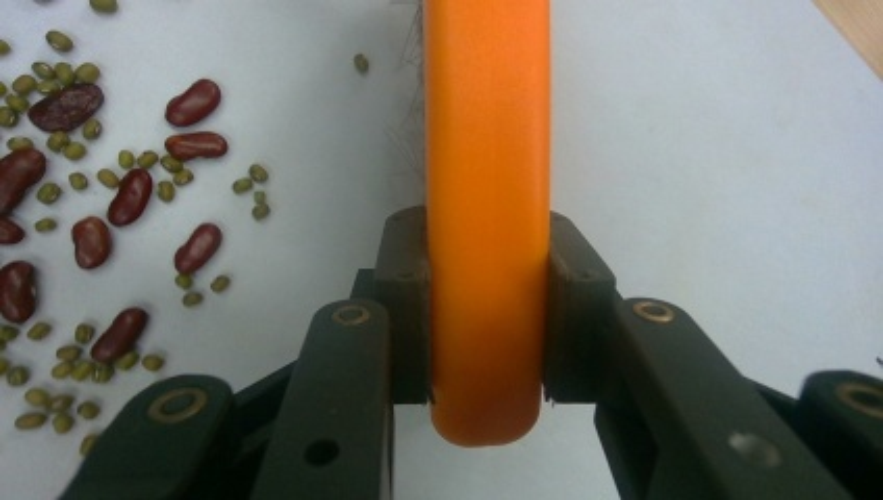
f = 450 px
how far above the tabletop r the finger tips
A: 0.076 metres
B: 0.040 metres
B

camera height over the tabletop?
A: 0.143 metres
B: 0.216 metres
A

